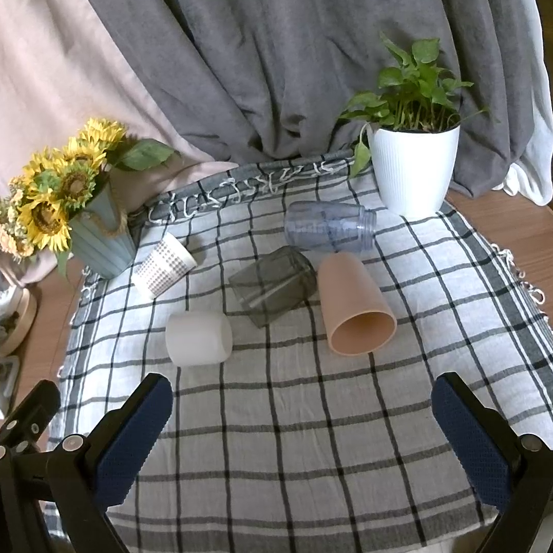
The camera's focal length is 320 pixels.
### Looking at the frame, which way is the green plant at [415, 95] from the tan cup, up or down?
up

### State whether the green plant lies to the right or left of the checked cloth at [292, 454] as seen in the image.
right

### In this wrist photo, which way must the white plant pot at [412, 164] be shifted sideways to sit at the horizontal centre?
left

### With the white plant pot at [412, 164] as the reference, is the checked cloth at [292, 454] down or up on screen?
down

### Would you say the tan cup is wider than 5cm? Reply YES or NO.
YES

